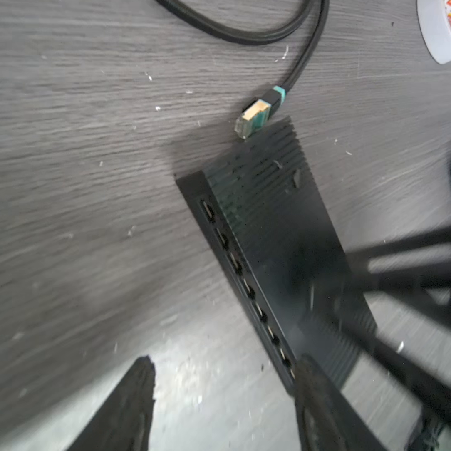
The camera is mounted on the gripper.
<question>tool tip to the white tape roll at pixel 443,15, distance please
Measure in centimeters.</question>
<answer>I'd put it at 42.1 centimeters.</answer>
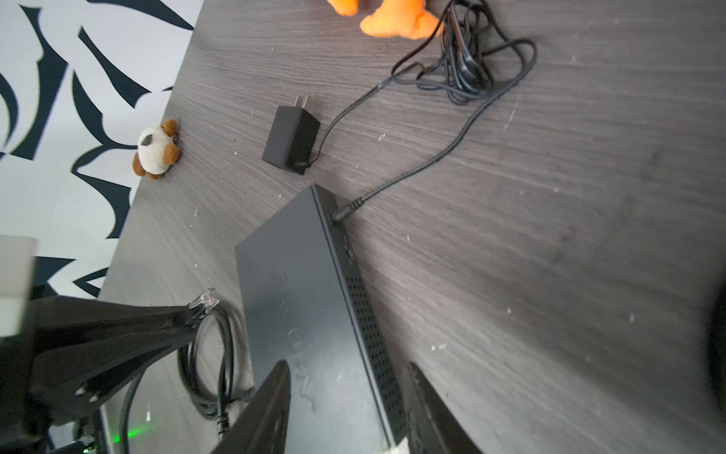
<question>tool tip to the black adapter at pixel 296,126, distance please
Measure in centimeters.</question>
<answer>I'd put it at 18.4 centimeters.</answer>
